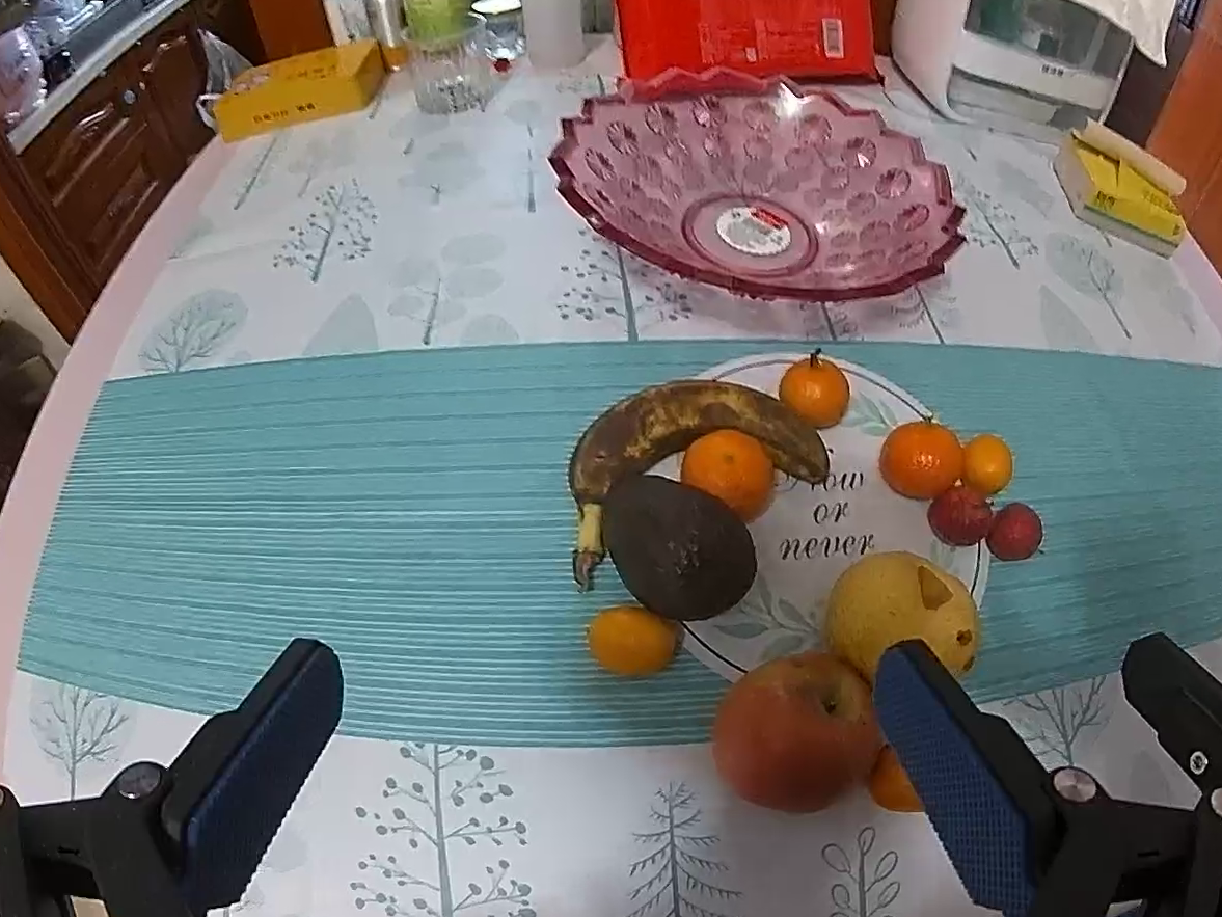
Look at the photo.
Would cropping away the left half of this picture keep the red apple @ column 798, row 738 in view?
A: no
B: yes
B
A puck slides from the red apple horizontally toward the left border of the image. Will it go over the image's central vertical line?
A: no
B: yes
B
Suppose the white plate @ column 826, row 528 gets bumped rightward in the photo. Does that move it toward the centre?
A: no
B: yes
A
